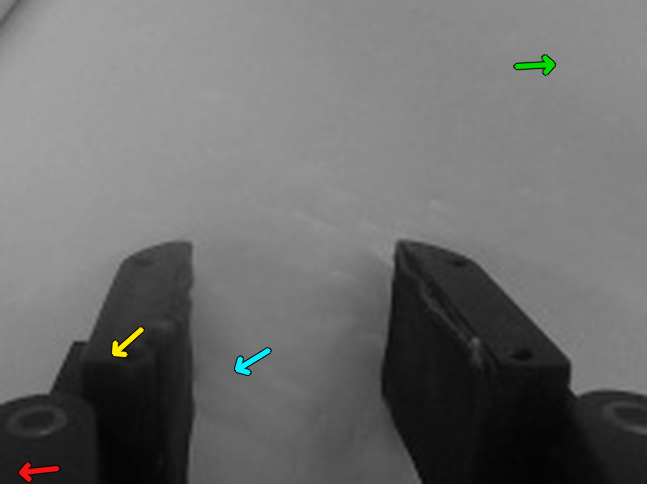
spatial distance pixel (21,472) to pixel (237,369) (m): 0.05
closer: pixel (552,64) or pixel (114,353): pixel (114,353)
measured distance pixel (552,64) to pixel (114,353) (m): 0.09
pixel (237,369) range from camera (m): 0.11
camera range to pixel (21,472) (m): 0.06
